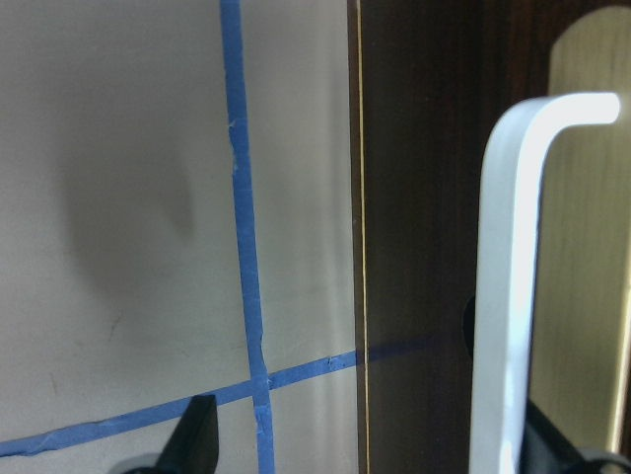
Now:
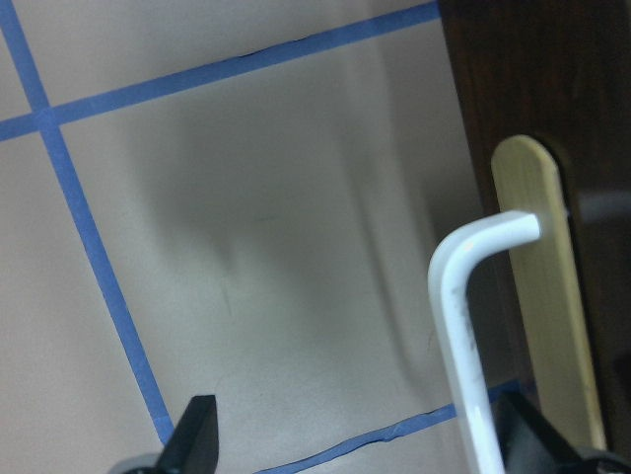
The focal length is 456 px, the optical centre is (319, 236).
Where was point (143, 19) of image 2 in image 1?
out of view
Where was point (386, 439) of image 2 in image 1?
[29, 453]
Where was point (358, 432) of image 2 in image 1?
out of view
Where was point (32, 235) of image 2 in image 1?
out of view
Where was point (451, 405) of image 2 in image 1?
[130, 414]
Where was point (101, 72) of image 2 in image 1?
out of view
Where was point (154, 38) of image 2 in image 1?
out of view
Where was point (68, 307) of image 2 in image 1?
out of view
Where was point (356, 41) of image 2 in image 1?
out of view
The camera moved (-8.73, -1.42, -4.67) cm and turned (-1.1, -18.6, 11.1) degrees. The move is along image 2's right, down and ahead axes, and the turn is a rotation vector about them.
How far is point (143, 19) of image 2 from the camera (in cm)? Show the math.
Same point in image 1: out of view, so can't triangulate
Depth by eye: about 25.1 cm
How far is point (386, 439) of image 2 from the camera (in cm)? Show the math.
Same point in image 1: (29, 453)
Lens distortion: small
With the camera's turn undone = (29, 453) rotated by (1.1, 18.6, -11.1) degrees = (246, 449)
Parallax in x = 246 - 386 = -140 px
Pixels from centre = 246 - 319 = -73 px
Depth = (focal length * move right - pixels from centre * move ahead) / parallax = (456 * (-8.73) - (-73) * (-4.67)) / (-140) = (-3980.88 - 340.91) / (-140) = -4321.79 / (-140) = 30.9 cm
